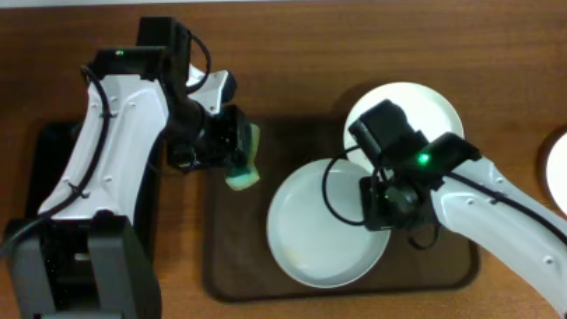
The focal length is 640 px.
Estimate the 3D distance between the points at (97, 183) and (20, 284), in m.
0.095
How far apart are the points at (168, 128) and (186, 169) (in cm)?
10.6
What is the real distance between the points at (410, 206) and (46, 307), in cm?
32.6
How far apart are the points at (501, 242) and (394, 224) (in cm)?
25.3
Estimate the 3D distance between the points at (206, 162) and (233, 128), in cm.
5.7
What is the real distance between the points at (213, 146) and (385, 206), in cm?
22.3
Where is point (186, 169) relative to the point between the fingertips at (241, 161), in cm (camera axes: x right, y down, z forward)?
-5.6, 1.4, -7.2
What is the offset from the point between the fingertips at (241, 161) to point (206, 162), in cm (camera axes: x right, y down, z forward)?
-2.7, 0.6, -8.9
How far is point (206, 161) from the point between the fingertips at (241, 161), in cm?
9.4
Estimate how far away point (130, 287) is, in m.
0.493
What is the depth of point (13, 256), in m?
0.481
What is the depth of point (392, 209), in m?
0.755
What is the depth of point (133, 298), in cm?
49.8
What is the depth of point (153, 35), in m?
0.709
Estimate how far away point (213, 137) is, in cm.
77.8
